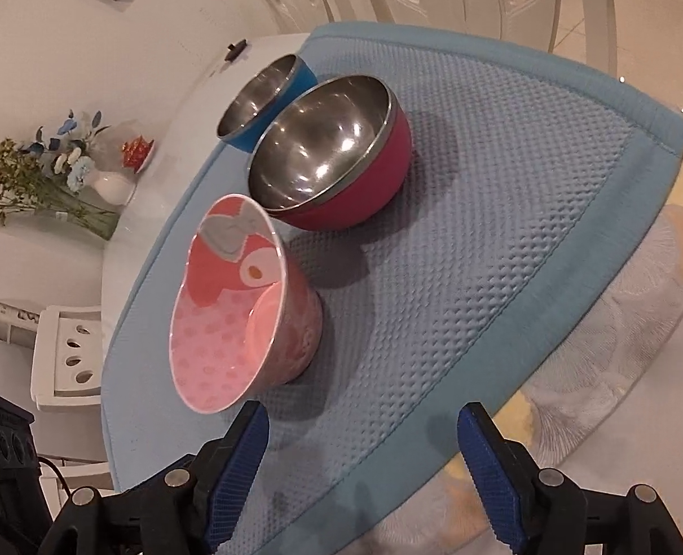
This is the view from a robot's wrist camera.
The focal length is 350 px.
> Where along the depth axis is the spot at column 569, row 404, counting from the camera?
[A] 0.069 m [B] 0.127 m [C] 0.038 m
B
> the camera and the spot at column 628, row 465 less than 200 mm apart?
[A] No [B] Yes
B
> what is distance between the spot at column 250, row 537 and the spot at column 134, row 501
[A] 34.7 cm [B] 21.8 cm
B
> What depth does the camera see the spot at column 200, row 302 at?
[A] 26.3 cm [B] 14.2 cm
A
